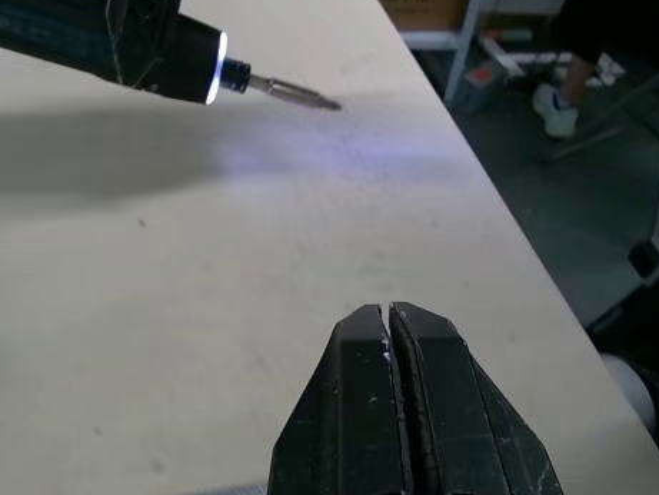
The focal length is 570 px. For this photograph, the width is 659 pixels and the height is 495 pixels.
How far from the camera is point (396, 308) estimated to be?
3.45 inches

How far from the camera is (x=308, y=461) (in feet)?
0.206

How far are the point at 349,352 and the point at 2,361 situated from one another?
0.182 meters

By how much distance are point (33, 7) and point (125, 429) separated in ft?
0.599

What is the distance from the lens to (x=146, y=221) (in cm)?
26.4

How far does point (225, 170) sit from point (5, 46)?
0.367 feet

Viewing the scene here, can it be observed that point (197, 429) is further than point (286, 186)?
No

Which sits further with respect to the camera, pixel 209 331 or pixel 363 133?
pixel 363 133

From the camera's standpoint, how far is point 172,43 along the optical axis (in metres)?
0.266

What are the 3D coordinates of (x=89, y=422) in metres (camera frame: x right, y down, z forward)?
(-0.084, 0.061, 0.193)

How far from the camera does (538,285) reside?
27.1 centimetres

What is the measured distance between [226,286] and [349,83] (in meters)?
0.192

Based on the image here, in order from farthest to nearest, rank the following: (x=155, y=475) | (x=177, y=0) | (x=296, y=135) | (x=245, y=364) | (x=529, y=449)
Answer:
(x=296, y=135)
(x=177, y=0)
(x=245, y=364)
(x=155, y=475)
(x=529, y=449)

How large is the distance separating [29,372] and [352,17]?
1.190 feet

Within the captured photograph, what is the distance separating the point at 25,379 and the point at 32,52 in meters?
0.149

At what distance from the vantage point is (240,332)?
0.227 metres

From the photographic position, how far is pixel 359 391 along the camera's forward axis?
6.8 cm

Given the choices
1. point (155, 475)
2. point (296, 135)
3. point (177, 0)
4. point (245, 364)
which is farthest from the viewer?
point (296, 135)

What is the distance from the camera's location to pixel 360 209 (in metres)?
0.291

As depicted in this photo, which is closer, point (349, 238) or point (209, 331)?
point (209, 331)

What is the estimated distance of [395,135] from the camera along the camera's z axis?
0.343 meters

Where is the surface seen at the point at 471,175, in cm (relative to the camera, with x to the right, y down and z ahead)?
(8.2, -4.2, 32.6)

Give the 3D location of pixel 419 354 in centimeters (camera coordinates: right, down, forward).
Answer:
(1.2, 1.4, 7.5)
